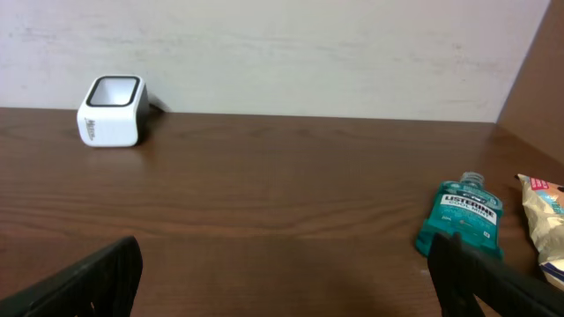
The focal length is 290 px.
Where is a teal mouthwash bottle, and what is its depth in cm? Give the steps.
Location: (467, 211)
Edge pixels: (431, 213), (501, 215)
Span in the image = sqrt((501 - 431)**2 + (215 - 213)**2) = 70 px
True span ~ 8.3 cm
Distance = focal length * true span / span in the image = 290 * 8.3 / 70 = 34.4 cm
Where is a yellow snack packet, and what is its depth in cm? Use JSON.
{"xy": [543, 193], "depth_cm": 36.3}
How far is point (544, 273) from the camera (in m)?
0.280
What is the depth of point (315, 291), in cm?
27.0
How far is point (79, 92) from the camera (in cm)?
56.0
